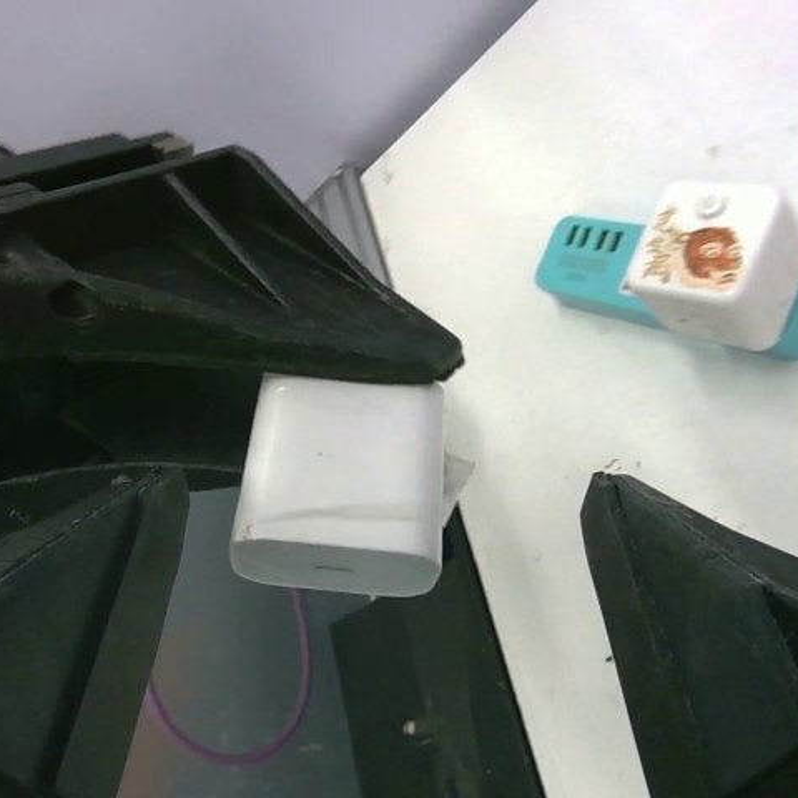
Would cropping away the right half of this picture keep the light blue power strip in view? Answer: No
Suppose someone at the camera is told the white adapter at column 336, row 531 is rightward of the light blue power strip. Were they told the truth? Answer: No
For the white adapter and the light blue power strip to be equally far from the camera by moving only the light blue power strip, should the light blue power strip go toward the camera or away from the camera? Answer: Toward the camera
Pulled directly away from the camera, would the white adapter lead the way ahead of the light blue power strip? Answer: No
